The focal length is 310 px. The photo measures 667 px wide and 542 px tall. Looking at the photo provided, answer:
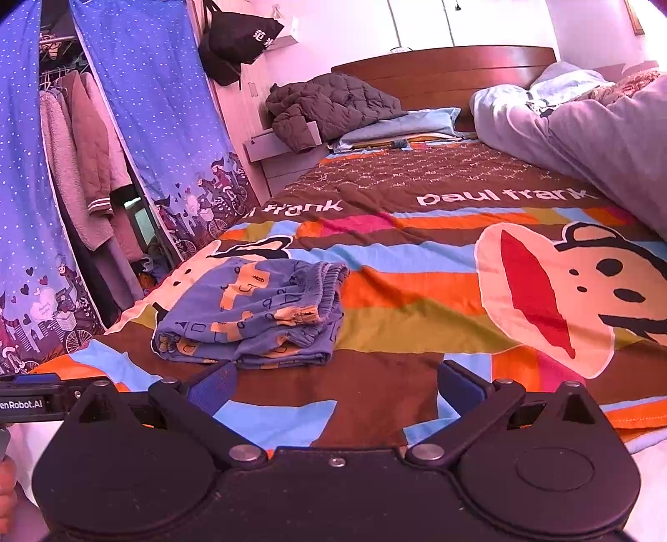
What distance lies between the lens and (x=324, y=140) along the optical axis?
58.13 inches

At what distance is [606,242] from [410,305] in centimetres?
34.0

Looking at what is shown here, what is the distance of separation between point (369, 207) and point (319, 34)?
1758 millimetres

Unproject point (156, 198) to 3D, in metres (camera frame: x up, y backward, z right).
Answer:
(0.303, -0.913, -0.639)

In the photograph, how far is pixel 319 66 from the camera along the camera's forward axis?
169.6 centimetres

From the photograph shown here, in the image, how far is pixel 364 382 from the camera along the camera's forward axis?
0.778 ft

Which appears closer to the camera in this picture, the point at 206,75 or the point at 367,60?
the point at 206,75

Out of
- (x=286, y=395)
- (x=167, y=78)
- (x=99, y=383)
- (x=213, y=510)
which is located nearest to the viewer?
(x=213, y=510)

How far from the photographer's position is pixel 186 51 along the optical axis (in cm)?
96.6

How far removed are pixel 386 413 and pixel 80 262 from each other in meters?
0.928

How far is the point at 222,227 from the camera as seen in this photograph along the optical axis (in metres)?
1.198

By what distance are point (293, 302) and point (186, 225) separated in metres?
0.937

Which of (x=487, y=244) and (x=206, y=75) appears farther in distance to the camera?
(x=206, y=75)

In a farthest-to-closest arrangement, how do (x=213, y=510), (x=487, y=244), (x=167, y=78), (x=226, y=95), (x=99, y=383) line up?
(x=226, y=95)
(x=167, y=78)
(x=487, y=244)
(x=99, y=383)
(x=213, y=510)

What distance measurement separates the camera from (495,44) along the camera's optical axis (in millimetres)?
1293

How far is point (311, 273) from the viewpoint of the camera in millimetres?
322

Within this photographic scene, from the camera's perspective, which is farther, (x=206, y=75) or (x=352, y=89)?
(x=352, y=89)

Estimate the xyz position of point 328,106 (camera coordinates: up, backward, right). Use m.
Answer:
(0.906, -1.398, -0.066)

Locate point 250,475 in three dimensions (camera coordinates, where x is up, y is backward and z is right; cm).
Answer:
(-3.5, -4.8, -1.7)

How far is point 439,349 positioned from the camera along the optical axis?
255 millimetres

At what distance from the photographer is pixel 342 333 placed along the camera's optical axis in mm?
303

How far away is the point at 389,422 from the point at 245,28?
1651 millimetres

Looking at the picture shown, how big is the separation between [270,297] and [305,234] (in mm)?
288
